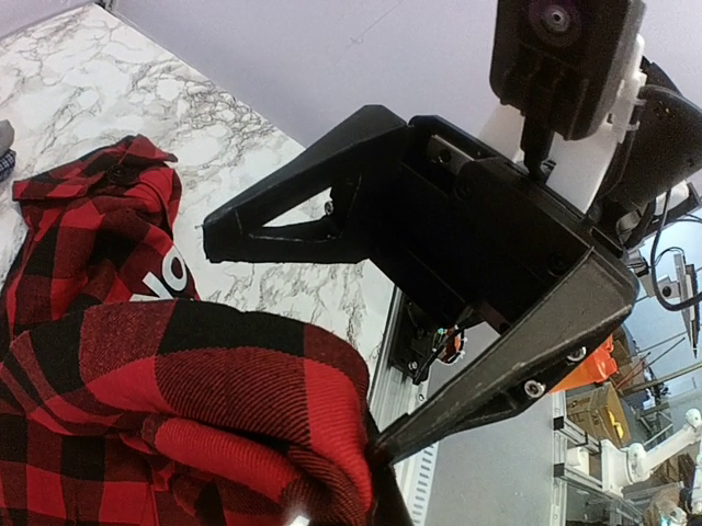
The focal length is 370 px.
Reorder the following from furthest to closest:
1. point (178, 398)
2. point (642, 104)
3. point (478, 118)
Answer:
point (478, 118), point (642, 104), point (178, 398)

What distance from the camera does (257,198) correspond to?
10.6cm

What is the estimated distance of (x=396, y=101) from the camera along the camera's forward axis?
53.8 centimetres

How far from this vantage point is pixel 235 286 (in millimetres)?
385

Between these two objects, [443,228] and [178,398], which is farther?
[443,228]

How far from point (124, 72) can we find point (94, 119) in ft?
0.364

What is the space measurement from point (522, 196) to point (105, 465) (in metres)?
0.330

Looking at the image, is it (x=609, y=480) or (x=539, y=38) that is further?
(x=609, y=480)

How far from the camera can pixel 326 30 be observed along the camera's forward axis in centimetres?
47.5

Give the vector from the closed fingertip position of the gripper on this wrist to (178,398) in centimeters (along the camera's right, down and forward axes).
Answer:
(-5.3, -1.6, 0.2)

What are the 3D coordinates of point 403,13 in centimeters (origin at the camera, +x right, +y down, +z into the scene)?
(6.4, -36.3, 43.5)

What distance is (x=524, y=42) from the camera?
0.274 feet

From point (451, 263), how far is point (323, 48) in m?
0.498

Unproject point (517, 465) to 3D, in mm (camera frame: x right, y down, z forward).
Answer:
(280, 342, 549)

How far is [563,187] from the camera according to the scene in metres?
0.144

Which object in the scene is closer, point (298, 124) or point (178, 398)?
point (178, 398)

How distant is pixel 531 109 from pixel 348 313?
1.278ft

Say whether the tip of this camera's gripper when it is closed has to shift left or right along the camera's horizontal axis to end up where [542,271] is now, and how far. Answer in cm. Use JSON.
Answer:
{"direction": "right", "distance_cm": 6.0}

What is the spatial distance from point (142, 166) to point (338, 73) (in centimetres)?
34.8

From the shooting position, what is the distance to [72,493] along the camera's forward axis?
7.56 inches

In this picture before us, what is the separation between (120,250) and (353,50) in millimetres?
437

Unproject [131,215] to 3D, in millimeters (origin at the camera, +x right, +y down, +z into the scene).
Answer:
(-172, -42, 242)

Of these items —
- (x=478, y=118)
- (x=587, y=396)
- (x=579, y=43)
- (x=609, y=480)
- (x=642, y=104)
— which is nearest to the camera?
(x=579, y=43)

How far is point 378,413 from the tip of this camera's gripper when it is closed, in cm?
35.8

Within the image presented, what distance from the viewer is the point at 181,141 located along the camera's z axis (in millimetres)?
420

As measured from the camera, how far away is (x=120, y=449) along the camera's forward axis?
232 mm

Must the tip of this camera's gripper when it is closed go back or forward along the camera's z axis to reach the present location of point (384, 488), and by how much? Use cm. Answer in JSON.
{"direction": "back", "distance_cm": 2.3}
